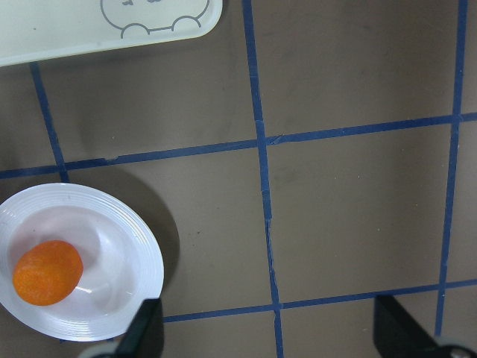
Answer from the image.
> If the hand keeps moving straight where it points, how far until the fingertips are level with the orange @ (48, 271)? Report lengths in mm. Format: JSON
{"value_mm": 227}
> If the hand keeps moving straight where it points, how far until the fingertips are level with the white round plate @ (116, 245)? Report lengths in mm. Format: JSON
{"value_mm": 283}
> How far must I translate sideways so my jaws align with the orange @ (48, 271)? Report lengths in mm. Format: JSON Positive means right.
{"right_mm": -231}
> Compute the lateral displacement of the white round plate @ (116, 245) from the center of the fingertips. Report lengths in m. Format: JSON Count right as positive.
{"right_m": -0.17}
